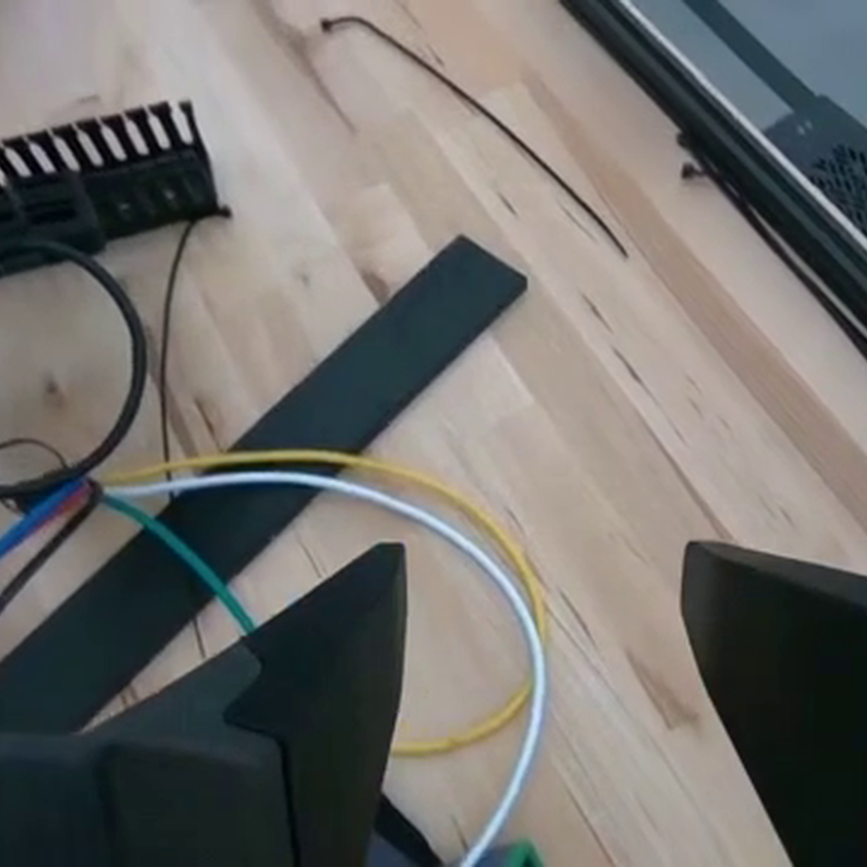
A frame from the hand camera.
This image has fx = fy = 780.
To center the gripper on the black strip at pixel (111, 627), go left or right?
Left
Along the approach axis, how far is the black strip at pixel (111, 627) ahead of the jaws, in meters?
0.217 m
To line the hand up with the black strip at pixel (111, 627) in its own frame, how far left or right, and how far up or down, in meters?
0.181 m to the left / 0.157 m down
